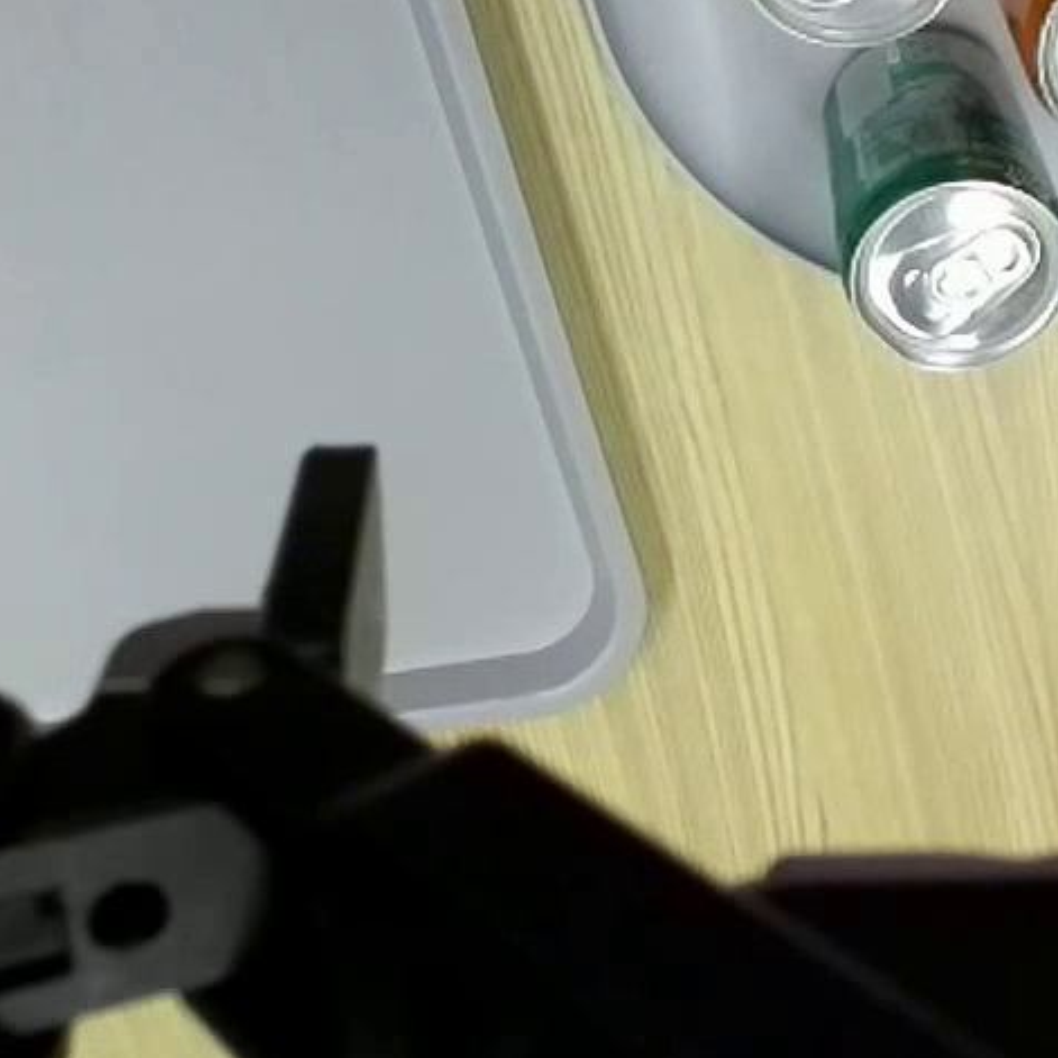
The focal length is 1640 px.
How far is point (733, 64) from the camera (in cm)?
49.5
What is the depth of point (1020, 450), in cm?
55.5
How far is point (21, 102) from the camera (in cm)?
52.7
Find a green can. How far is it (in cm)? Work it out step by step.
Location: (944, 203)
Opposite edges: (839, 236), (1046, 167)
Apparent size = sqrt((1046 - 839)^2 + (236 - 167)^2) = 218 px
True size ≈ 5.4 cm
Depth = focal length * true size / apparent size = 1640 * 5.4 / 218 = 40.6 cm
